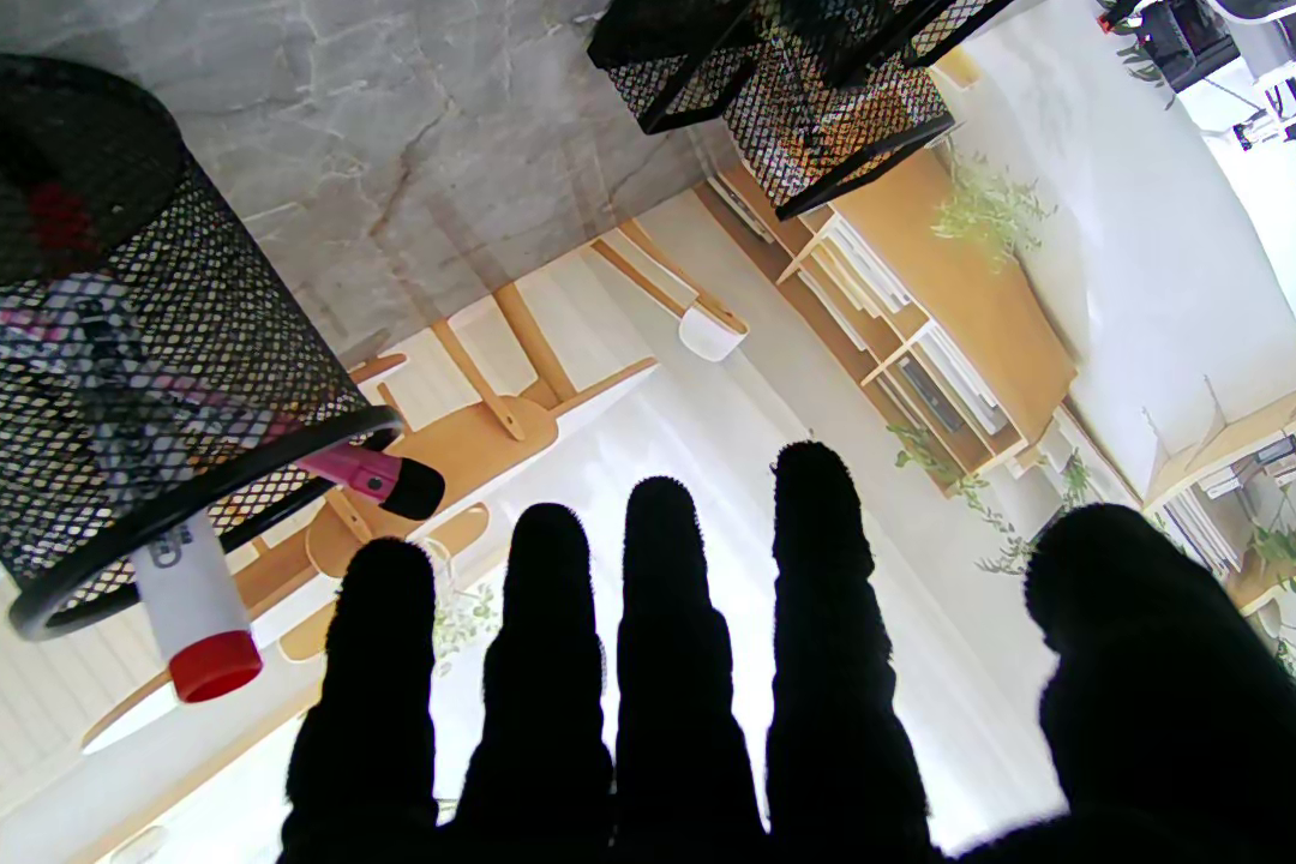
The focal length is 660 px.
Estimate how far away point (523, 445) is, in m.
0.454
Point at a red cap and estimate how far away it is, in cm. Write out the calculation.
Pixel: (217, 664)
Edges: (203, 639), (226, 693)
Apparent size = √((226 − 203)² + (693 − 639)²) = 59 px
Physical size ≈ 1.1 cm
Depth = focal length × physical size / apparent size = 660 × 1.1 / 59 = 12.3 cm
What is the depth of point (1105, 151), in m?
0.733
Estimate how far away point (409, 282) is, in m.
0.372
